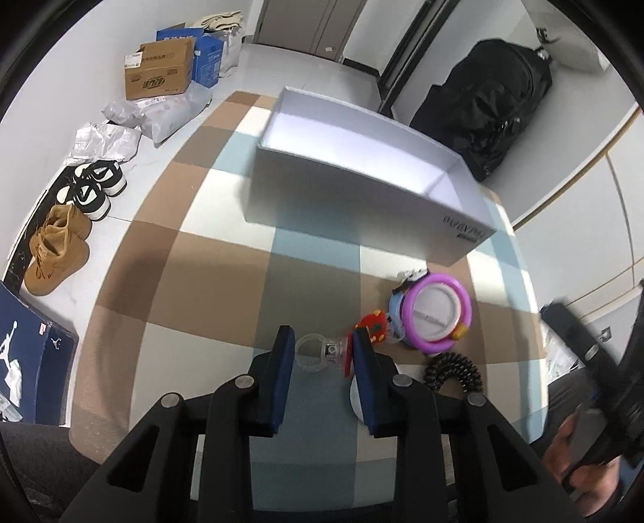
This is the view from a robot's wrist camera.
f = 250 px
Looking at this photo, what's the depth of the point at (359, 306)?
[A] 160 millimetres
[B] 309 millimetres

A

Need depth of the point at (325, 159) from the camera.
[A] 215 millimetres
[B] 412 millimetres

A

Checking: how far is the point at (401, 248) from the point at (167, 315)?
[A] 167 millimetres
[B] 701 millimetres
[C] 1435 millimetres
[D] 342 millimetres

A

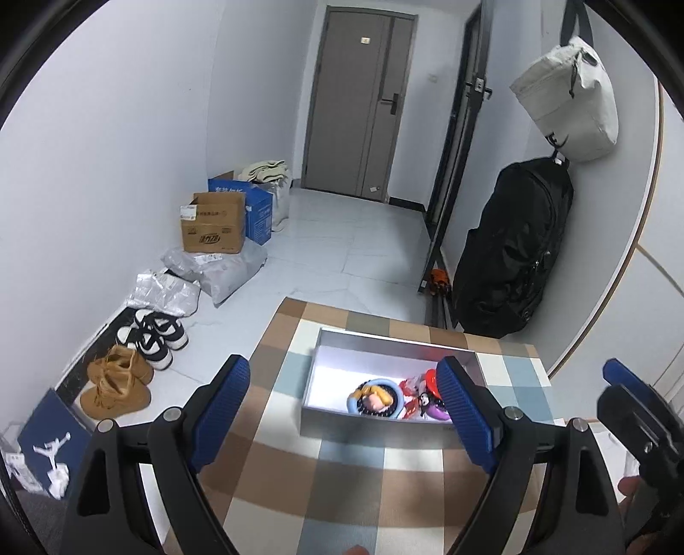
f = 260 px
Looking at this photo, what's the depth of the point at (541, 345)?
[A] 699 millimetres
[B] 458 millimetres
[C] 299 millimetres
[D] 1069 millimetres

B

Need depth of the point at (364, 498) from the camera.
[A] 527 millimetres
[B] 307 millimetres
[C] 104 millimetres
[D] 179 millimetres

D

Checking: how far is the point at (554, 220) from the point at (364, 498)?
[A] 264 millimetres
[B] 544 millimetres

B

